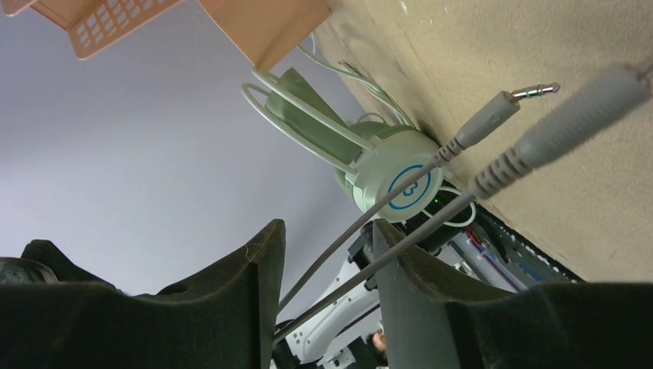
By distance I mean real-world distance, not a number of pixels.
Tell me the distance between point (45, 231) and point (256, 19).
About 65.6 centimetres.
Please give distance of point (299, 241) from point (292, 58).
About 39.3 centimetres.
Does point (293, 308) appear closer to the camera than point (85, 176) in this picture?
Nope.
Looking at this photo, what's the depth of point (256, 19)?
About 27.8 centimetres.
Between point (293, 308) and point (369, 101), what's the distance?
About 55.4 centimetres.
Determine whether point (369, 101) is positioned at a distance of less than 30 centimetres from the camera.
Nope.
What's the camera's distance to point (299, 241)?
About 76.9 centimetres.
